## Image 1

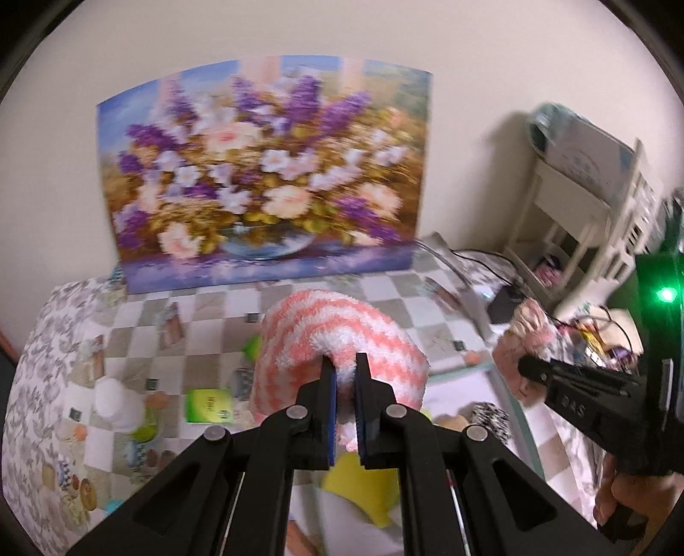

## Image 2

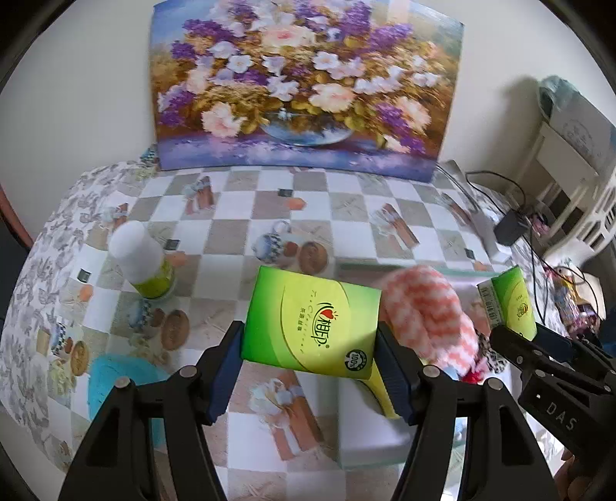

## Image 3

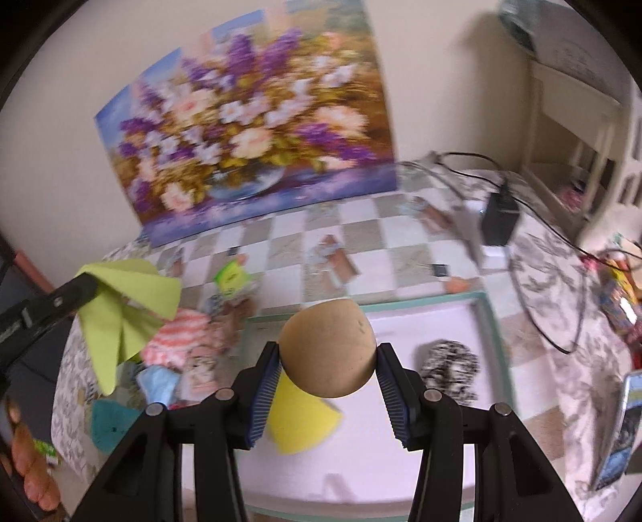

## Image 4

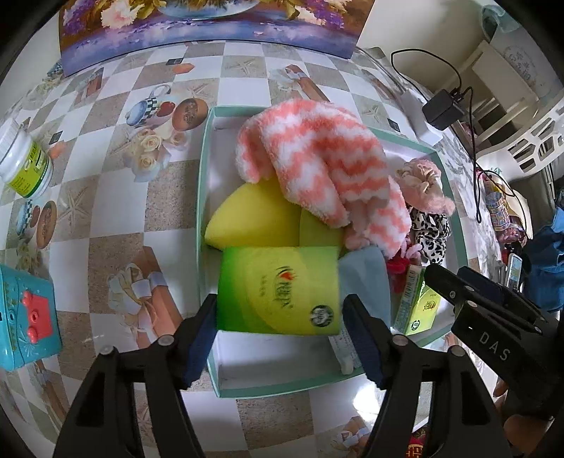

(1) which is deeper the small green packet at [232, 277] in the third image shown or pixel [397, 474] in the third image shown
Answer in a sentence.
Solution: Of the small green packet at [232, 277] in the third image shown and pixel [397, 474] in the third image shown, the one with the larger depth is the small green packet at [232, 277] in the third image shown.
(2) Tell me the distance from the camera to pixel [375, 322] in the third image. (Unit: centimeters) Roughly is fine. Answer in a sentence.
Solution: Looking through the camera, pixel [375, 322] in the third image is about 28 cm away.
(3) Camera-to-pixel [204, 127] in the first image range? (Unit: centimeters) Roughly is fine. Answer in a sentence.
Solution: The depth at pixel [204, 127] in the first image is 30 cm.
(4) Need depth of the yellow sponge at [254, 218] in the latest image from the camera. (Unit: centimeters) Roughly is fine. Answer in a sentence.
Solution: The yellow sponge at [254, 218] in the latest image has a depth from the camera of 14 cm.
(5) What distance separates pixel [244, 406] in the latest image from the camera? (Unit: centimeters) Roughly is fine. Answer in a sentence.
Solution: The distance between the lens and pixel [244, 406] in the latest image is 14 cm.
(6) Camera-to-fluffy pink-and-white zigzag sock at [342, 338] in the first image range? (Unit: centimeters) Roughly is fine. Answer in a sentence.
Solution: The estimated depth of the fluffy pink-and-white zigzag sock at [342, 338] in the first image from the camera is 12 cm.
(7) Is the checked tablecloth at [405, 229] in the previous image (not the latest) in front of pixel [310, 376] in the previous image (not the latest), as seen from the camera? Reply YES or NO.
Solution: NO.
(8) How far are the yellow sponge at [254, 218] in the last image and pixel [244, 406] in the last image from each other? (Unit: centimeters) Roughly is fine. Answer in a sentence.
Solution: The distance separating the yellow sponge at [254, 218] in the last image and pixel [244, 406] in the last image is roughly 15 cm.
